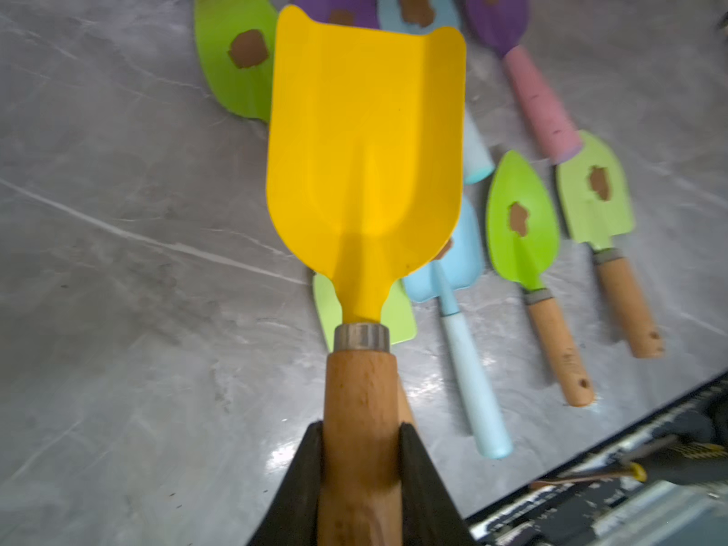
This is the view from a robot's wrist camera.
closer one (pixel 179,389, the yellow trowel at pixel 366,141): the yellow trowel at pixel 366,141
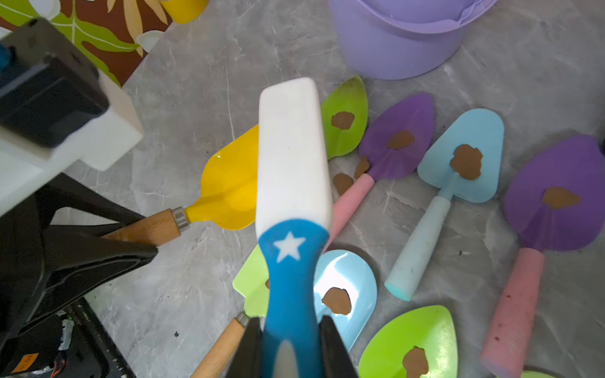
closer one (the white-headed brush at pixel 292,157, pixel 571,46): the white-headed brush at pixel 292,157
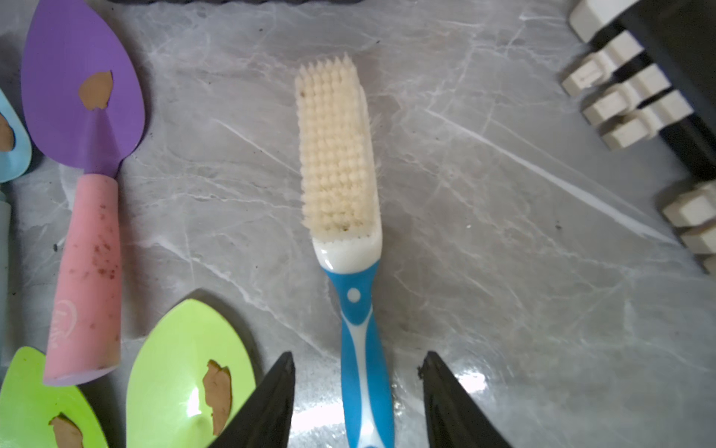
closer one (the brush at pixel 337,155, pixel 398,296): the brush at pixel 337,155
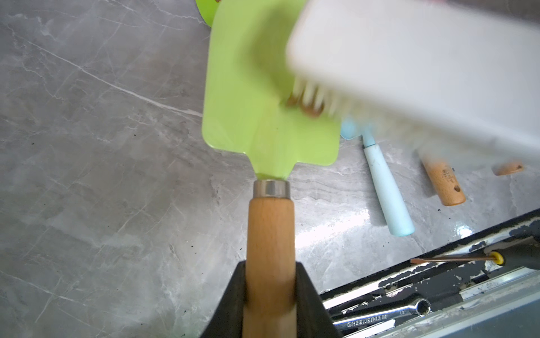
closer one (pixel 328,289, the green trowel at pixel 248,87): the green trowel at pixel 248,87
